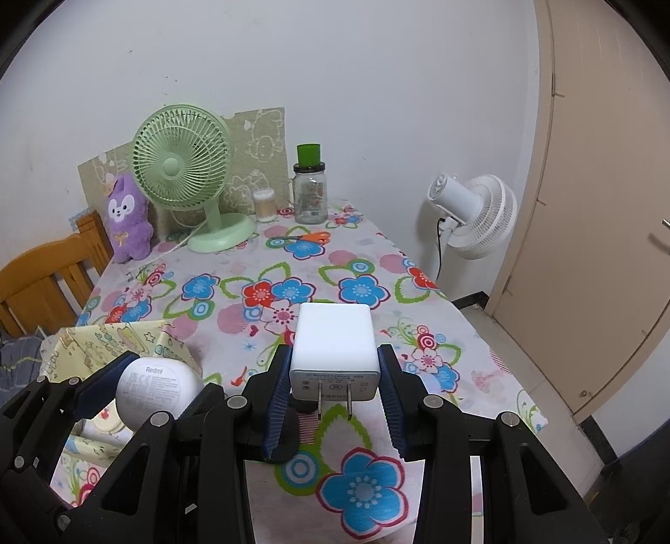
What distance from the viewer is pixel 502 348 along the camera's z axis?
1.142 m

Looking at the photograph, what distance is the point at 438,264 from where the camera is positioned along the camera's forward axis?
1.067m

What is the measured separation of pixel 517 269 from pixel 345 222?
1012 mm

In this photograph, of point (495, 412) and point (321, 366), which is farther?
point (495, 412)

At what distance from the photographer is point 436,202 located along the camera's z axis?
70.7 centimetres

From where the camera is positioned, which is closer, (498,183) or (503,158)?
(498,183)

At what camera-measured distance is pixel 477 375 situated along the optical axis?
0.279 metres

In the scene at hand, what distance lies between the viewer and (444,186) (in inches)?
26.13

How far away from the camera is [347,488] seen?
0.600ft

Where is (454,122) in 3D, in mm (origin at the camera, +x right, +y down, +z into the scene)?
(396, -507, 711)

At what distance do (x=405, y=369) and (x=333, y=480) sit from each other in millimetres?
156

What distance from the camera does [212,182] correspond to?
42.5 cm

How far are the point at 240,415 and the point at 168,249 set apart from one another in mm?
623

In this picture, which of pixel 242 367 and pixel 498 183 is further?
pixel 498 183

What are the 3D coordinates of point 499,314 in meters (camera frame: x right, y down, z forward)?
(0.926, 0.227, 1.252)

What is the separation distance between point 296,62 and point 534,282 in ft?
4.275

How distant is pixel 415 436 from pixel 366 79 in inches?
30.17

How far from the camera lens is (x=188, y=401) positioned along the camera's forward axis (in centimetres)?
9.8

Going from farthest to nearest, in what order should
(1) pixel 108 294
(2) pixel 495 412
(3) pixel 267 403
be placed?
(1) pixel 108 294 → (2) pixel 495 412 → (3) pixel 267 403

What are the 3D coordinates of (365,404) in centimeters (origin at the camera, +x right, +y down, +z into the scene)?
(3.3, 14.4, 26.1)

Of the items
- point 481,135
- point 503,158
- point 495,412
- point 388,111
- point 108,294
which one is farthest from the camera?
point 503,158

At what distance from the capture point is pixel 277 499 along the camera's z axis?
17.1 cm

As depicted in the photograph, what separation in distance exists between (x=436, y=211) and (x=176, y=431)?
3.221 feet
